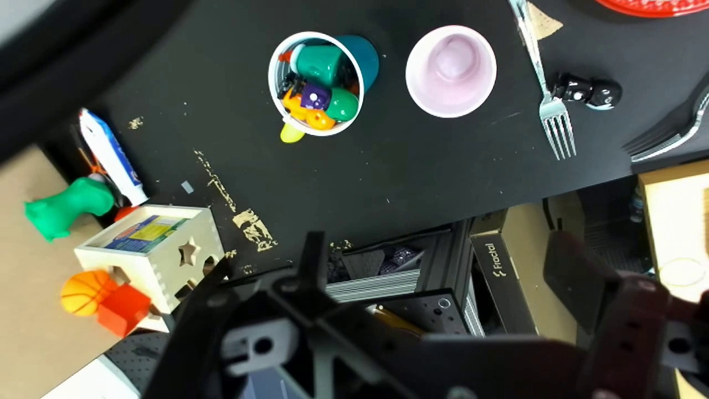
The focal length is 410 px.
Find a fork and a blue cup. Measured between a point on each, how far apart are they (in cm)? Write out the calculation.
Fork: at (555, 119), depth ≈ 44.1 cm
Blue cup: at (355, 43), depth ≈ 43.2 cm
Gap across the image ≈ 23.0 cm
Depth gap = 44.1 − 43.2 = 0.9 cm
Total distance = √(gap across the image² + depth gap²) = √(23.0² + 0.9²) = 23.0 cm
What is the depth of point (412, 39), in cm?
45.0
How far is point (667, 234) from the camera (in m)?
0.439
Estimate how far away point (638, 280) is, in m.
0.119
